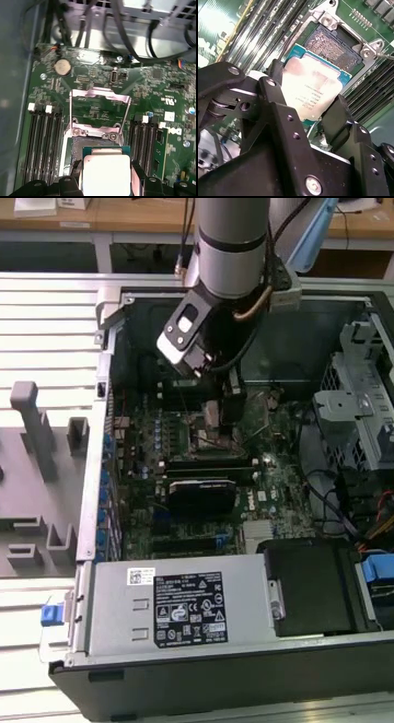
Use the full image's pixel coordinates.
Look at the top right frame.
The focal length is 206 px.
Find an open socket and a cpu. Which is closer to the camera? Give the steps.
Open socket: pixel (332, 45), depth ≈ 18.1 cm
Cpu: pixel (314, 88), depth ≈ 14.2 cm
Depths: 14.2 < 18.1
Closer: cpu
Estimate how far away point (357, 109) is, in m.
0.22
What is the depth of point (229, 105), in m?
0.10
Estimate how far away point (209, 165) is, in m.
0.28
